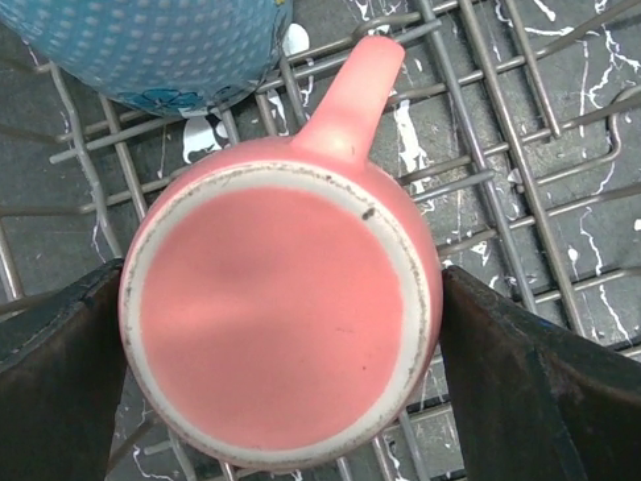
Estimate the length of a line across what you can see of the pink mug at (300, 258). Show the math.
Real size: about 6.0 cm
Edges: (221, 152), (406, 401)
Apparent size = sqrt((406 - 221)^2 + (401 - 152)^2) = 310 px
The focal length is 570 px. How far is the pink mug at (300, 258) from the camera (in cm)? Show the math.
Depth = focal length * real size / apparent size = 570 * 6.0 / 310 = 11.0 cm
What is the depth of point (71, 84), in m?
0.23
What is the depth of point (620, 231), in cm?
21.2
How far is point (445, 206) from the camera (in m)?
0.22
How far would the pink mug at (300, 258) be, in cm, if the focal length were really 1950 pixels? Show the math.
Depth = focal length * real size / apparent size = 1950 * 6.0 / 310 = 37.7 cm
